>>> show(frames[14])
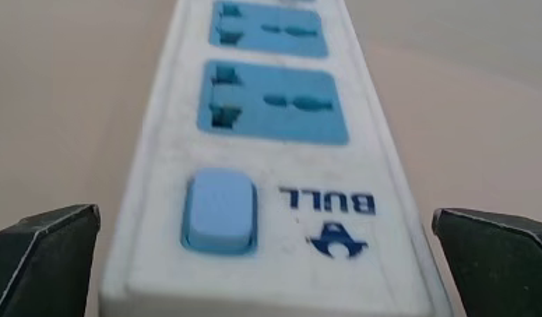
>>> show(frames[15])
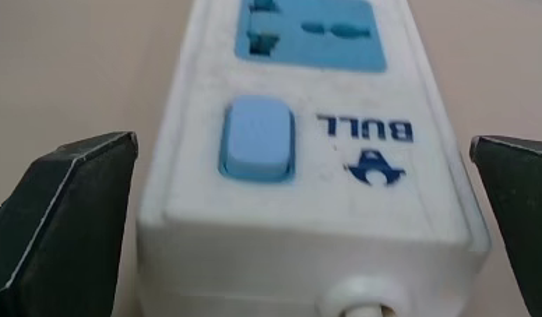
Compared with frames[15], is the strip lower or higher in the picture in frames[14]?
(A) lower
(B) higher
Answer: A
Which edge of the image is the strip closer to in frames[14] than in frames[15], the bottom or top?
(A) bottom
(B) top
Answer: A
